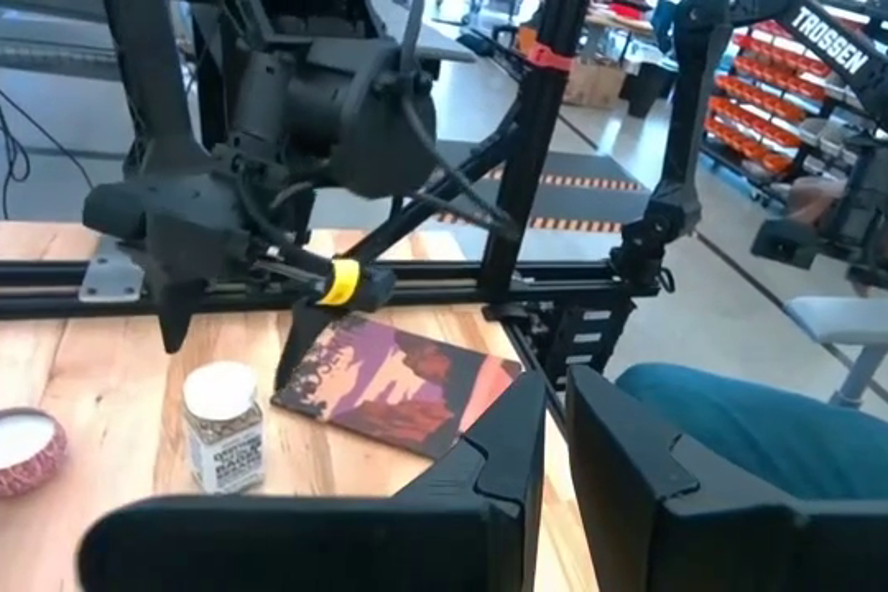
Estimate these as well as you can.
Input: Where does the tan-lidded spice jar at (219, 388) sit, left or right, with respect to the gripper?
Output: The tan-lidded spice jar at (219, 388)? left.
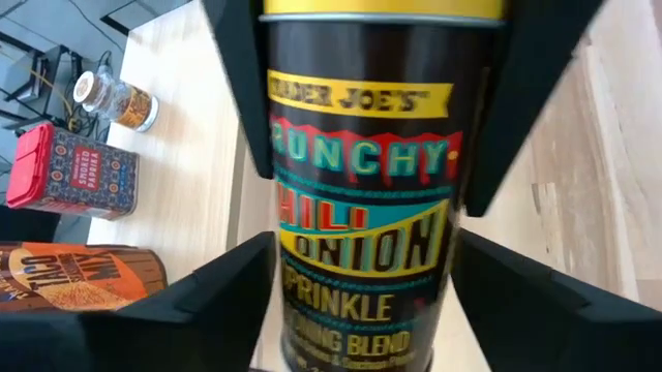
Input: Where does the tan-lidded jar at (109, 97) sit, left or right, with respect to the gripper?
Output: The tan-lidded jar at (109, 97)? left.
